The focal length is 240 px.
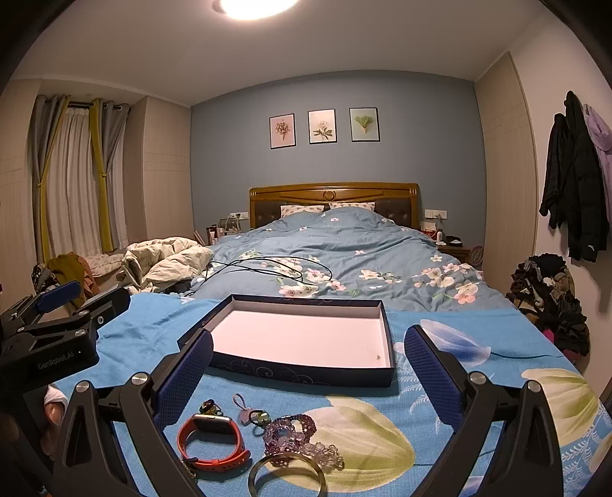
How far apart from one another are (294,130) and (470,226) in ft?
7.30

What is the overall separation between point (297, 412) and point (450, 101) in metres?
2.96

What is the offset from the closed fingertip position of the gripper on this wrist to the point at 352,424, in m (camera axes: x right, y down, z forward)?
(0.046, 0.127, 0.068)

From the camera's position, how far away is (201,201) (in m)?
2.84

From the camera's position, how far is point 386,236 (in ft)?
4.75

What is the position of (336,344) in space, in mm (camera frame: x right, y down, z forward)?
(45, 122, 346)

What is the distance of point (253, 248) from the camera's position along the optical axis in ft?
3.76

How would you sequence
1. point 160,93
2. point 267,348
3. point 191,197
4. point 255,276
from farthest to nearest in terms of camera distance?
point 191,197 > point 160,93 > point 255,276 > point 267,348

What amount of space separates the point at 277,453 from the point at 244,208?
2.79 m

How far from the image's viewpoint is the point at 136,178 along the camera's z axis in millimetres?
2004

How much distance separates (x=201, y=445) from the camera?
16.6 centimetres

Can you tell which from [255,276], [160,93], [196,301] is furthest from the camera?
[160,93]

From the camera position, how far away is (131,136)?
1880 mm

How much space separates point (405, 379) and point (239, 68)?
2.83 m

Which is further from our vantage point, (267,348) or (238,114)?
(238,114)

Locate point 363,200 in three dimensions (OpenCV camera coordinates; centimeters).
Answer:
(56.7, -64.6, 226.3)

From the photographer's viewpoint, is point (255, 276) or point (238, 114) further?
point (238, 114)

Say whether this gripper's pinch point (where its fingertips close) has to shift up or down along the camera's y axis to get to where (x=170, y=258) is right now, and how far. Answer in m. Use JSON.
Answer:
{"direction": "up", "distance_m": 0.067}

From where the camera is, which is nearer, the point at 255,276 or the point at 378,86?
the point at 255,276

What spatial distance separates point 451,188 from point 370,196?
92.5 cm

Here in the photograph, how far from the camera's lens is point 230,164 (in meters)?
2.60

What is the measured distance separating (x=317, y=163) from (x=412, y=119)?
1169 mm

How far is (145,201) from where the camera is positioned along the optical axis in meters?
2.09

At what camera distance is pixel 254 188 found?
2.59 metres

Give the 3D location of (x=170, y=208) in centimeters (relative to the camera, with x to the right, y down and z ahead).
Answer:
(-168.9, -69.5, 248.1)

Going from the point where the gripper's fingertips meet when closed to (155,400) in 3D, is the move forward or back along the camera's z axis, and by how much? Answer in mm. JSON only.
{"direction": "back", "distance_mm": 72}

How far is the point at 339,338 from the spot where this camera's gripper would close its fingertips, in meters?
0.25
